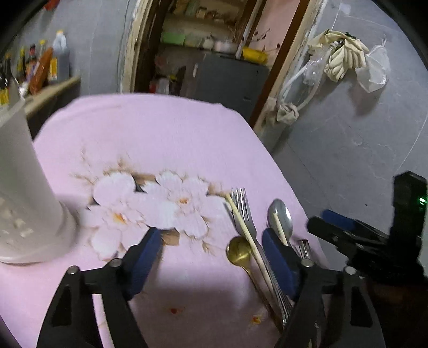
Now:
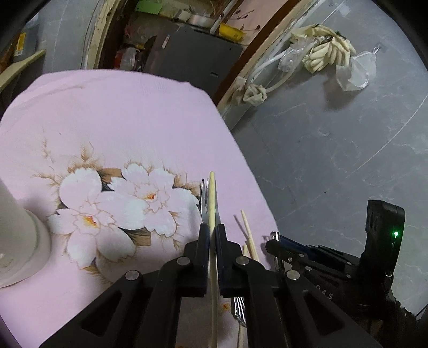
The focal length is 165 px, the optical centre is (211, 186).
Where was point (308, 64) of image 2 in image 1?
[330, 74]
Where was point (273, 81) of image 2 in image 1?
[302, 97]
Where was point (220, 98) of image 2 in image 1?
[255, 121]
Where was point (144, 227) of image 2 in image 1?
[174, 228]
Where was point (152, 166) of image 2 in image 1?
[186, 175]
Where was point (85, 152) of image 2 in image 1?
[121, 159]
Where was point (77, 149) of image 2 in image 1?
[114, 157]
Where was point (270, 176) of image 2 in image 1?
[310, 196]
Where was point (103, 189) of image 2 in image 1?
[136, 191]
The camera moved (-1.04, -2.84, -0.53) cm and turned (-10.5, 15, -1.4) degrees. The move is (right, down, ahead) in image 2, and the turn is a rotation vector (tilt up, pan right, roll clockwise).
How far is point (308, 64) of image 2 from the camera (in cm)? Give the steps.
In image 1: (330, 74)
Lens distortion: too large to triangulate
Depth ~ 44.7 cm
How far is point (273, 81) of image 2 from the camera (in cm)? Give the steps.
In image 1: (302, 97)
Lens distortion: too large to triangulate
Depth ~ 64.1 cm
